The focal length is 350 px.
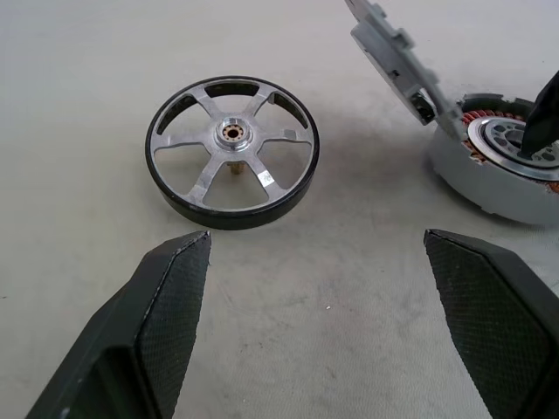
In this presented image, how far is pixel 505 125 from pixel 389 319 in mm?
137

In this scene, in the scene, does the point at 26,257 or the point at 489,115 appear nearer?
the point at 26,257

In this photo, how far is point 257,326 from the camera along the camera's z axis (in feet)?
0.447

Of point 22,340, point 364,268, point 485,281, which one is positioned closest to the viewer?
point 485,281

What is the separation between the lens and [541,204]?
6.74 inches

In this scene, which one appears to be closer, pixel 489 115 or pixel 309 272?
pixel 309 272

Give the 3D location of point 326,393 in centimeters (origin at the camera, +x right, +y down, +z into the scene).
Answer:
(1.7, 6.6, 12.3)

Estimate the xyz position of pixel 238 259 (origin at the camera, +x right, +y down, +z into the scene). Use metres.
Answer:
(-0.018, 0.022, 0.156)

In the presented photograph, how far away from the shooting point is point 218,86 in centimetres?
19.0

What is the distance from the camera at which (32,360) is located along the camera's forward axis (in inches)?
4.71

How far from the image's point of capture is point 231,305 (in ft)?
0.462

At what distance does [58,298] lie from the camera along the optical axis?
5.32 inches

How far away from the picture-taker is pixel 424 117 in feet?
0.547

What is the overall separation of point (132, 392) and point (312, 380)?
0.266 feet

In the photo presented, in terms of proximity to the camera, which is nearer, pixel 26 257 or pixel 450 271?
pixel 450 271

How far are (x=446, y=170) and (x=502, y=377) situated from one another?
14.5 cm

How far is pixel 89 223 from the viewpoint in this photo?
16.0 centimetres

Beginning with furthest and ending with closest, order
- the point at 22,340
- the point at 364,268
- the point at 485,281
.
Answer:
the point at 364,268 → the point at 22,340 → the point at 485,281

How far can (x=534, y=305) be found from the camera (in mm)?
61

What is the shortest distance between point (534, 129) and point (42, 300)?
24.0 cm

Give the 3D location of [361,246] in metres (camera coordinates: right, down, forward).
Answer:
(0.040, 0.018, 0.168)

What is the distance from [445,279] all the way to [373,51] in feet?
0.335

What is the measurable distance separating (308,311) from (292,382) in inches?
1.14
